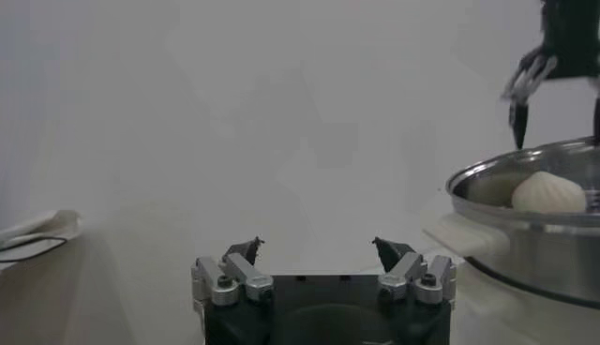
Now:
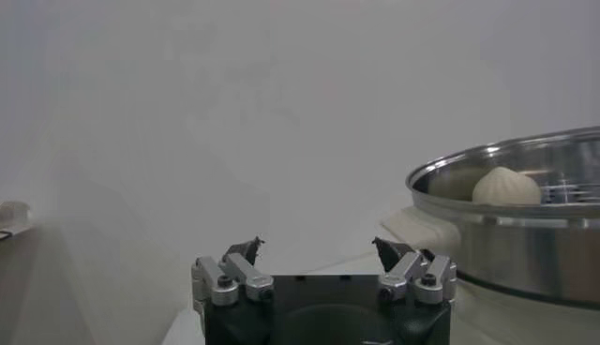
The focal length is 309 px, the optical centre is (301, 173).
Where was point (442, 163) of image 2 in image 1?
[481, 168]
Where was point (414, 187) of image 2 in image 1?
[454, 192]
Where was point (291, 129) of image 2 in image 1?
[322, 136]
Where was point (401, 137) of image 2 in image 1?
[432, 141]
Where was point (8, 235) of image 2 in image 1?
[64, 242]
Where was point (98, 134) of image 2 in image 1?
[140, 145]
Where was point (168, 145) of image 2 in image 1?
[204, 154]
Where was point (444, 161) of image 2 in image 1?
[483, 166]
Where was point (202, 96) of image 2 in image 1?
[237, 106]
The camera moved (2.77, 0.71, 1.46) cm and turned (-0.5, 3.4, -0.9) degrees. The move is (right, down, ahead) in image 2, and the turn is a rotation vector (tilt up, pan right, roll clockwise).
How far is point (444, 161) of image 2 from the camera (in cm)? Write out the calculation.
Same point in image 1: (483, 166)
Lens distortion: small
Without the rotation = (483, 166) rotated by (0.5, -3.4, 0.9) degrees = (459, 166)
Parallax in x = 459 - 444 = 15 px
Pixels from centre = 459 - 301 = 158 px
Depth = (focal length * move right - pixels from centre * move ahead) / parallax = (309 * 2.77 - 158 * 1.46) / 15 = (855.93 - 230.68) / 15 = 625.25 / 15 = 41.7 cm
